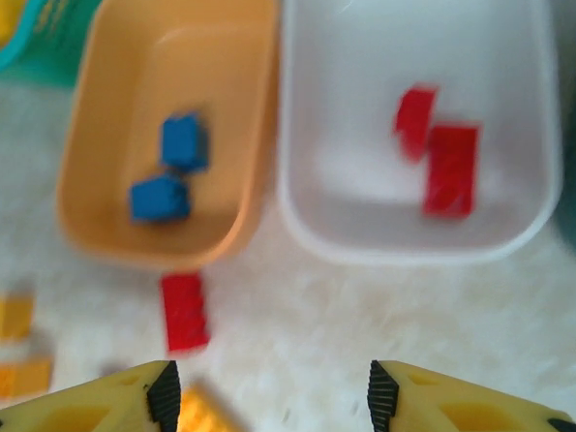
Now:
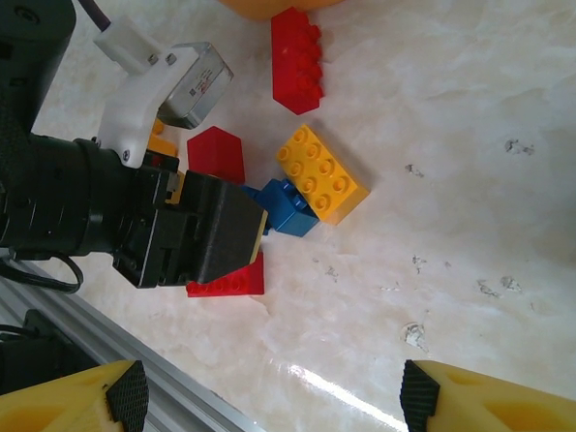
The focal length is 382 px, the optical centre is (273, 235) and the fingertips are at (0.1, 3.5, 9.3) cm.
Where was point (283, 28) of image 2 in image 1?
[174, 290]
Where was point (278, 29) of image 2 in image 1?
[170, 292]
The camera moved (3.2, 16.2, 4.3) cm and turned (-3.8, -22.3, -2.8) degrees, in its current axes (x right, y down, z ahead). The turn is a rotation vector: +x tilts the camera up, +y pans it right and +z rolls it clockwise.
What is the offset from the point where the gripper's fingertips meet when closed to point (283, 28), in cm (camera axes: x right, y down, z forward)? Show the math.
Match in image 1: (174, 290)
Lens distortion: small
With the camera's turn undone = (174, 290) rotated by (3.8, 22.3, 2.8) degrees = (323, 262)
Disparity in y = 262 − 28 = 234 px
Pixels from centre = 262 − 235 = 27 px
Depth = (focal length × move down − pixels from centre × move ahead) ÷ disparity = (382 × 16.2 − 27 × 4.3) ÷ 234 = (6188.4 − 116.1) ÷ 234 = 6072.3 ÷ 234 = 25.9 cm
Right of the camera ≈ 0.7 cm
Down from the camera ≈ -14.2 cm
Offset = (right, down, depth) − fingertips = (0.7, -14.2, 25.9) − (0.1, 3.5, 9.3) = (0.6, -17.7, 16.6) cm
Between the fingers? no
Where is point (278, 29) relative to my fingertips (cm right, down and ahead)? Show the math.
Match in image 1: (170, 292)
Lens distortion: small
With the camera's turn undone = (170, 292) rotated by (3.8, 22.3, 2.8) degrees = (320, 263)
Disparity in y = 263 − 29 = 234 px
Pixels from centre = 263 − 235 = 28 px
Depth = (focal length × move down − pixels from centre × move ahead) ÷ disparity = (382 × 16.2 − 28 × 4.3) ÷ 234 = (6188.4 − 120.4) ÷ 234 = 6068 ÷ 234 = 25.9 cm
Right of the camera = (x − centre x) × depth ÷ focal length = (278 − 273) × 25.9 ÷ 382 = 0.3 cm
Down from the camera = (y − centre y) × depth ÷ focal length = (29 − 235) × 25.9 ÷ 382 = -14.0 cm
Offset = (right, down, depth) − fingertips = (0.3, -14.0, 25.9) − (0.1, 3.5, 9.3) = (0.2, -17.5, 16.6) cm
Between the fingers? no
